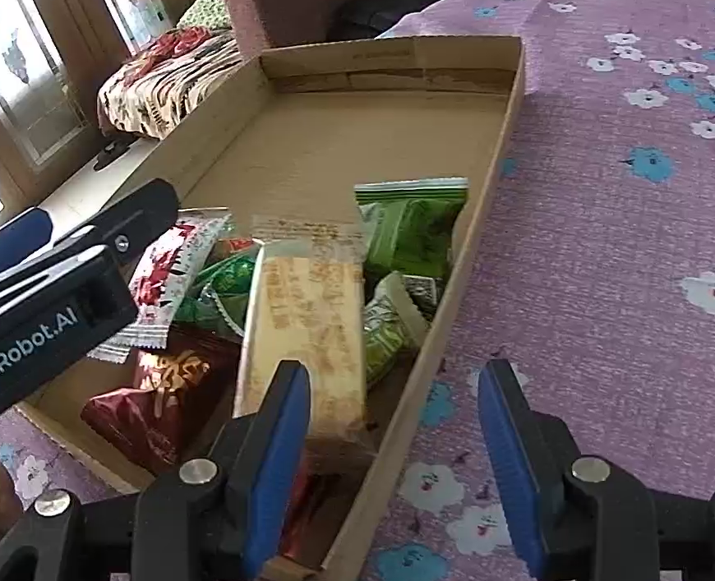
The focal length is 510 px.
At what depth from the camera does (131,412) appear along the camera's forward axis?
17.1cm

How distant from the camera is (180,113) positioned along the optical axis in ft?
5.888

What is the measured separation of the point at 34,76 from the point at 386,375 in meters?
3.100

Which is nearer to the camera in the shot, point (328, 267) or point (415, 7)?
point (328, 267)

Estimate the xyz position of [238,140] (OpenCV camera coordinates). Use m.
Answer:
(-0.086, -0.106, 0.343)

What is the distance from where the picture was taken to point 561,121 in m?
0.264

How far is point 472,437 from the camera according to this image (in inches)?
6.53

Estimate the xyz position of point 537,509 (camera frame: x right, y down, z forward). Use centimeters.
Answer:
(2.8, 3.5, 7.1)

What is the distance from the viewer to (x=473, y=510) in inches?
5.85

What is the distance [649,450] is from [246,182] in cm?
26.0

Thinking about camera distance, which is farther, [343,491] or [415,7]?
[415,7]

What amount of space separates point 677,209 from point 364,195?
14.7 cm

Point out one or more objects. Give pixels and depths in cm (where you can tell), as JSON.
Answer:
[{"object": "long beige cracker pack", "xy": [307, 317], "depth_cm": 16.4}, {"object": "box", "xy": [479, 194]}]

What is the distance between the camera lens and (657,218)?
0.651 feet

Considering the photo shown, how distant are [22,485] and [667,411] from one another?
0.924ft

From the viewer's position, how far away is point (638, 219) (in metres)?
0.203

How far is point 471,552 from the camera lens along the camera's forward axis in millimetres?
139

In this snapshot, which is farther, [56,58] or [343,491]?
[56,58]
